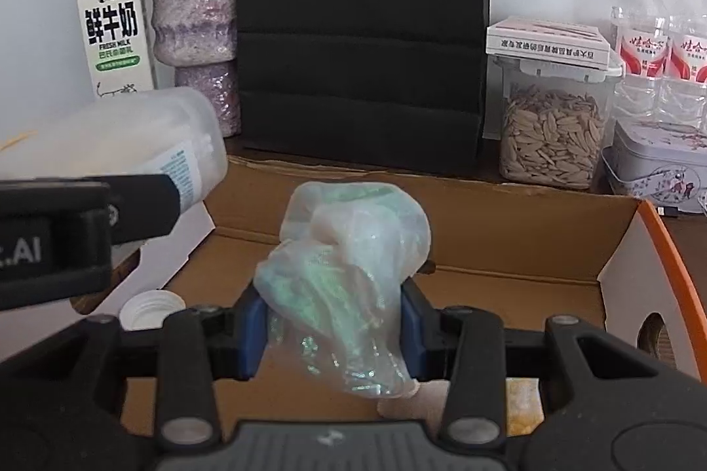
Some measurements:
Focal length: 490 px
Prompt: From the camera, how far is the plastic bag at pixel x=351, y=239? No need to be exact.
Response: Approx. 5 in.

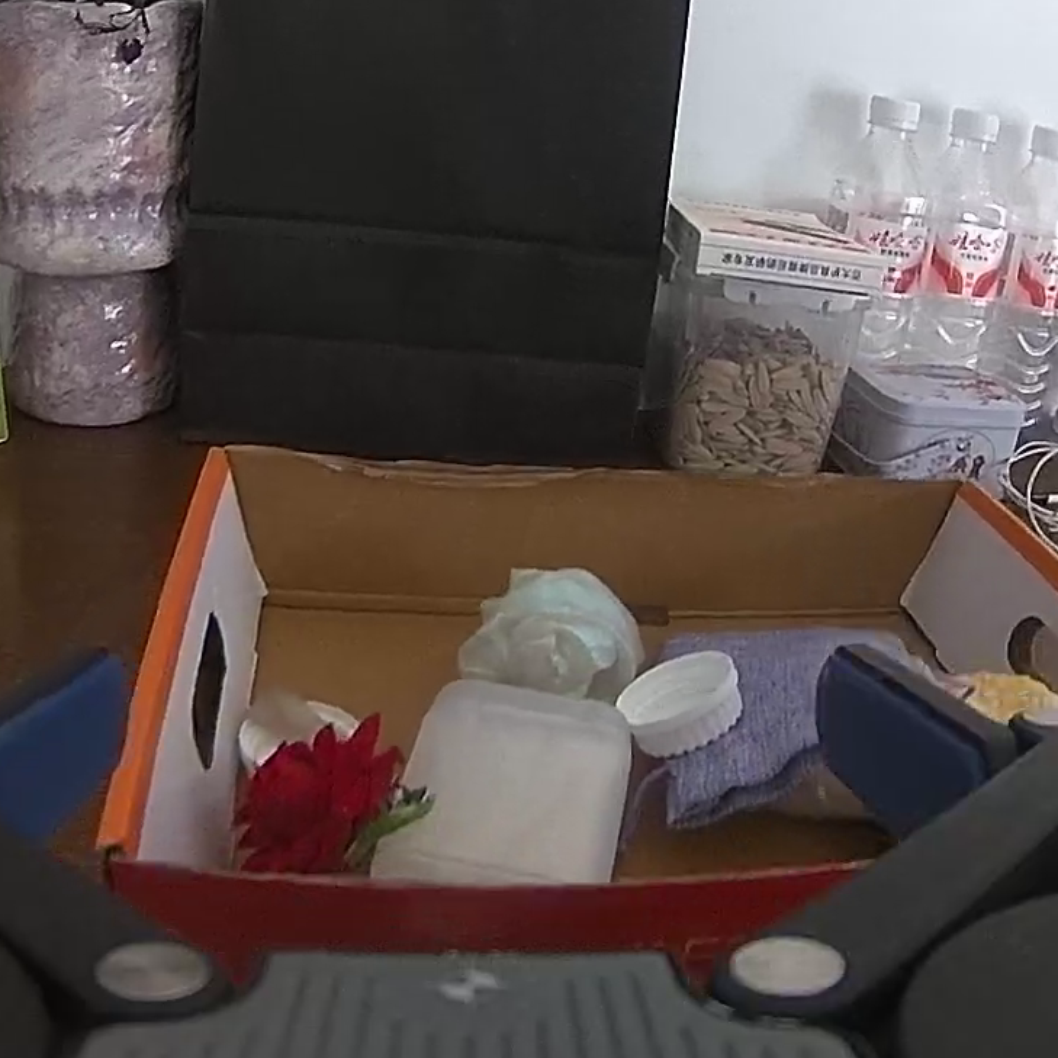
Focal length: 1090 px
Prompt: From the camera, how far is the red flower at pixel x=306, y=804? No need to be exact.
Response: Approx. 10 in.

